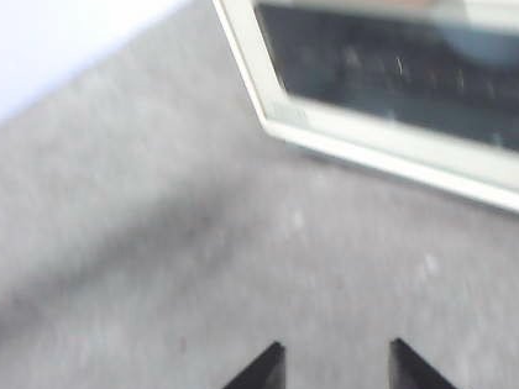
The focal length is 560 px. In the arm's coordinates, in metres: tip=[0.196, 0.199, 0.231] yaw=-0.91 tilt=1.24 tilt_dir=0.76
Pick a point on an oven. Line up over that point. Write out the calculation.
Oven: at (473, 92)
Where the gripper would land: below the picture
Gap right in the picture: about 0.065 m
Gap up in the picture: about 0.242 m
Picture right, in the arm's axes = (cos(yaw), sin(yaw)) = (cos(-0.91), sin(-0.91)) = (0.614, -0.790)
Picture up, in the arm's axes = (-sin(yaw), cos(yaw)) = (0.790, 0.614)
Move = gap right * picture right + gap up * picture up = 0.065 * (0.614, -0.790) + 0.242 * (0.790, 0.614) = (0.231, 0.097) m
Target = tip + move = (0.196, 0.199) + (0.231, 0.097) = (0.427, 0.296) m
Distance to move = sqrt(0.231^2 + 0.097^2) = 0.251 m
Lined up before the move (within 0.02 m)? 0.251 >= 0.02, so no
